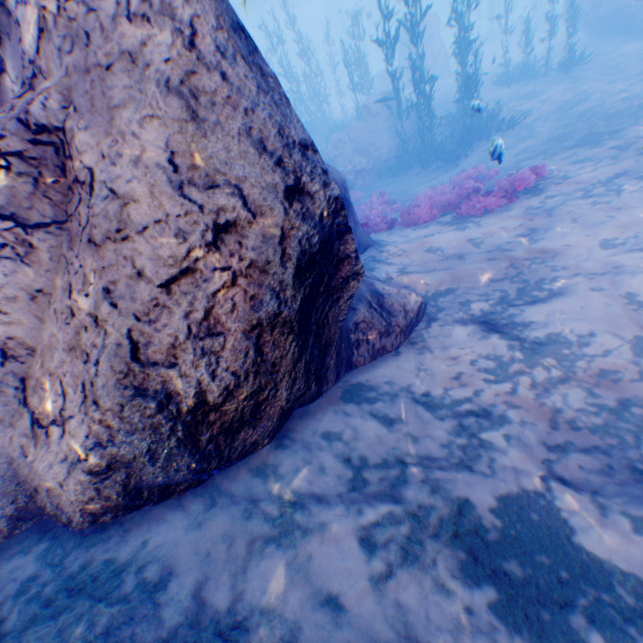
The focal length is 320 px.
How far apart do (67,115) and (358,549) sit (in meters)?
3.81

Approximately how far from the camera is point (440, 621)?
2104 mm

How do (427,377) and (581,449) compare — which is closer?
(581,449)

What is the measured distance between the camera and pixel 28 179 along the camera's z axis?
2.38 meters

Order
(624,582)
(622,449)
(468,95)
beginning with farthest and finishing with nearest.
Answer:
(468,95)
(622,449)
(624,582)

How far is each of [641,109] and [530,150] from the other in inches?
112

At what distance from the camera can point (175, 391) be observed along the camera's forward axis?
2281 millimetres

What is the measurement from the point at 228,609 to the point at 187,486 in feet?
3.08

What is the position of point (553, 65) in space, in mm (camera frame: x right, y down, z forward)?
(12605, -13918, 17500)

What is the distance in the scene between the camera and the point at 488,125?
14023mm

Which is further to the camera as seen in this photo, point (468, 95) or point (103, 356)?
point (468, 95)

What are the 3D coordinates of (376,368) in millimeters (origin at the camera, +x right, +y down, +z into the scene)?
(736, 628, 4320)

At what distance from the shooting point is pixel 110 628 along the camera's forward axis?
2.08 metres

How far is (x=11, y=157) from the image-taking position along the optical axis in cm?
232

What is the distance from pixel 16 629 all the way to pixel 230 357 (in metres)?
2.29

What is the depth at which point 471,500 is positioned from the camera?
2834mm

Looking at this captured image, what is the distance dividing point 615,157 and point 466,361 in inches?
309

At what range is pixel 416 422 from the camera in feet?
11.7

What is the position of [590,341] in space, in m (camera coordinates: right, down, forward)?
(3.60, 0.26, 4.31)

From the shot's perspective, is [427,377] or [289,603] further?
[427,377]

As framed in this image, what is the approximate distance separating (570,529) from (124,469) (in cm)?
359

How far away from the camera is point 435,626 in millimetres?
2080

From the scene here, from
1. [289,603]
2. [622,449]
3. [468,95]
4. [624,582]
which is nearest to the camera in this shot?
[289,603]
